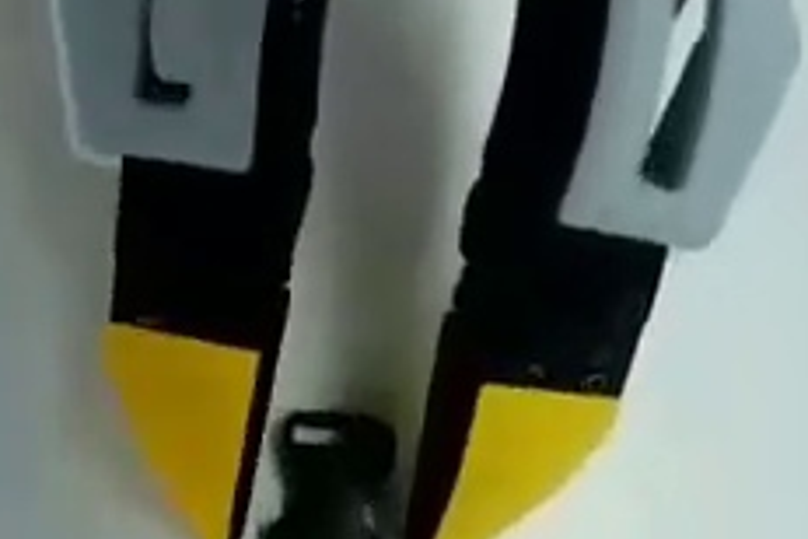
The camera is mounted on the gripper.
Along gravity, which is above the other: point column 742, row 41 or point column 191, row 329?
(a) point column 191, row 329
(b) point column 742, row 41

(b)

